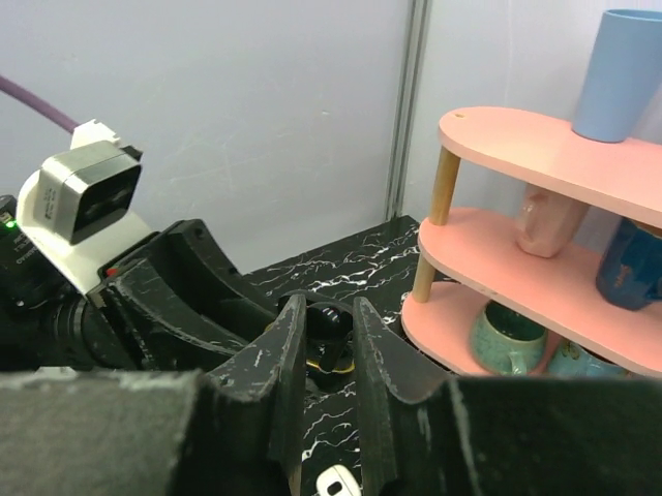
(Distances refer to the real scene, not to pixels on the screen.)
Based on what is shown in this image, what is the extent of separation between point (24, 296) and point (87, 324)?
0.139 feet

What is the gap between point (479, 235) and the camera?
1.978ft

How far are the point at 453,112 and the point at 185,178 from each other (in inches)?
17.34

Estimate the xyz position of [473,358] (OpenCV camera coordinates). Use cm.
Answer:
(21.5, 16.4, 62.7)

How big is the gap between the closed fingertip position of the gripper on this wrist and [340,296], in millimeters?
625

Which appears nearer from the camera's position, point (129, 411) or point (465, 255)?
point (129, 411)

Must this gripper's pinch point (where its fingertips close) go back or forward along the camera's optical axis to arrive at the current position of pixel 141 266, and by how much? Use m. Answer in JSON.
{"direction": "forward", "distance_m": 0.057}

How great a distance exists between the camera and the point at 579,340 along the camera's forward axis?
0.46m

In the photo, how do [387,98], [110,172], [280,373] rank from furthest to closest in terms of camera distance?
[387,98], [110,172], [280,373]

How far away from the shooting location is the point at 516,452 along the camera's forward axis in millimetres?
30

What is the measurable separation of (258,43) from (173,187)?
270 millimetres

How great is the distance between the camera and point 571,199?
0.49 meters

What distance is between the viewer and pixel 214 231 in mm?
773

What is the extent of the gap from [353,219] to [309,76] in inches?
13.79

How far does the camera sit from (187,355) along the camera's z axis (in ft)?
0.69

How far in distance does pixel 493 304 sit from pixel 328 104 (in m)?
0.46

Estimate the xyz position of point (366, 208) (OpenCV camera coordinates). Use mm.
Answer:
(75, -105, 964)

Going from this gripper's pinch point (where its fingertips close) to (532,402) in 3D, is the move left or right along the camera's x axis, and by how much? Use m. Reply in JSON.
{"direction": "right", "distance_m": 0.018}

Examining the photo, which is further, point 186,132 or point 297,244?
point 297,244

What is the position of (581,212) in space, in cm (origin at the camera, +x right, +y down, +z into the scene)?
(30.9, -5.0, 50.3)

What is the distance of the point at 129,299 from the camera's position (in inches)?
7.67

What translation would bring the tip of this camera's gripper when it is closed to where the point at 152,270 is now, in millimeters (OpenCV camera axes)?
(-94, -10, 62)

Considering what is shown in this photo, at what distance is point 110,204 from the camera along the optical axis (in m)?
0.20

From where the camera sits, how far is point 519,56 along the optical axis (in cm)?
62.1

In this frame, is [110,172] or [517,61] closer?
[110,172]

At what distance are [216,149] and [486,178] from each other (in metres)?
0.49

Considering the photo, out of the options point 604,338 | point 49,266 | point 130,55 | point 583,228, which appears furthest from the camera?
point 583,228
